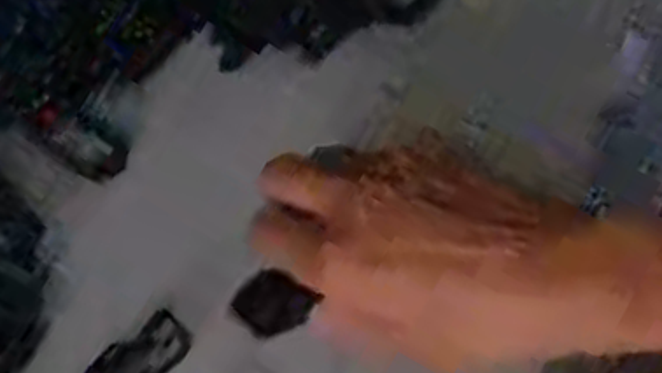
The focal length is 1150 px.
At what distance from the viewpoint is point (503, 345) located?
15.81 inches

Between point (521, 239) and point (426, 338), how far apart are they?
4.9cm

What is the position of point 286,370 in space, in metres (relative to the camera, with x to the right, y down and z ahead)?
(-0.016, 0.066, 0.410)

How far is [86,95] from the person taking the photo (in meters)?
0.49

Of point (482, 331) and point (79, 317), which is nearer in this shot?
point (482, 331)

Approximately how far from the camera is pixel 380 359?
0.41 meters

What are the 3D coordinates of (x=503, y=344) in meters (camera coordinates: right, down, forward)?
(0.061, 0.056, 0.401)

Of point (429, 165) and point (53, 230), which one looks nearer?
point (429, 165)

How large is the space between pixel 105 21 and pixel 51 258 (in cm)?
10.0

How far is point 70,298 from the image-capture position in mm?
481

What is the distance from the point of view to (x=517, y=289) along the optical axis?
0.40m

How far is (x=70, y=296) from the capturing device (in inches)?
18.92

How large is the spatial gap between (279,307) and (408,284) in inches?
1.94

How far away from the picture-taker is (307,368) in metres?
0.41

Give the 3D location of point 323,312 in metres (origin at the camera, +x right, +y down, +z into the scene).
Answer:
(-0.003, 0.045, 0.409)

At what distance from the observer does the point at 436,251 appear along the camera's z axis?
40.9 cm

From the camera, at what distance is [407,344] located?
0.40 m

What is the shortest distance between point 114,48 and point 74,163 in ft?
0.17

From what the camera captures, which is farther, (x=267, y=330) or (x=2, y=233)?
(x=2, y=233)

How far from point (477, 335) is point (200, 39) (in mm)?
180
